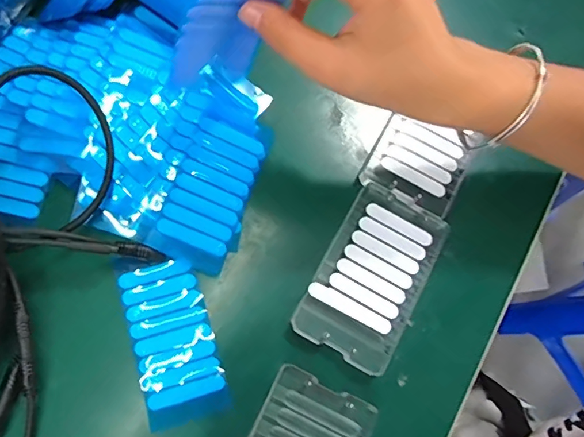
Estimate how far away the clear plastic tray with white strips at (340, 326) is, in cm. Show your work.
Endpoints: (412, 205), (334, 351)
Real size ≈ 11.6 cm
Size in pixels = √((412 − 334)² + (351 − 205)²) = 166 px
Focal length ≈ 450 px
Distance = focal length × real size / size in pixels = 450 × 11.6 / 166 = 31.4 cm
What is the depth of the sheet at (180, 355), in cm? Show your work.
Endpoints: (151, 264), (190, 420)
Real size ≈ 11.0 cm
Size in pixels = √((190 − 151)² + (420 − 264)²) = 161 px
Distance = focal length × real size / size in pixels = 450 × 11.0 / 161 = 30.7 cm
